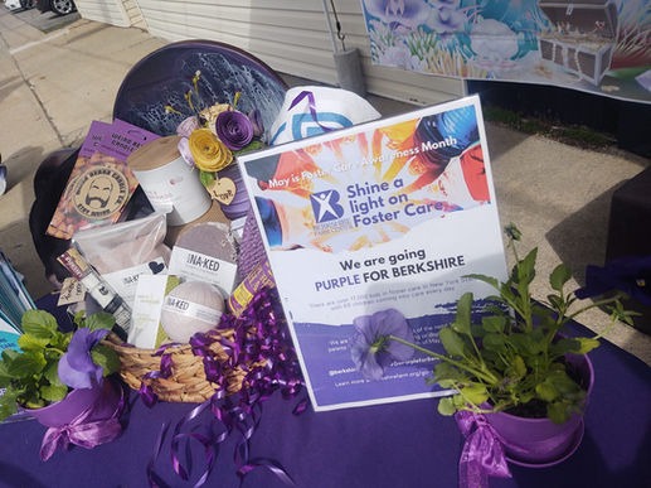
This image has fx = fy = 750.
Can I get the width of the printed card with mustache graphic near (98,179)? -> 9.0 centimeters.
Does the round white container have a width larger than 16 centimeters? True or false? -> False.
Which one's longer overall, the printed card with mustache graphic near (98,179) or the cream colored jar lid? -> The printed card with mustache graphic.
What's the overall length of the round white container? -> 11.6 centimeters.
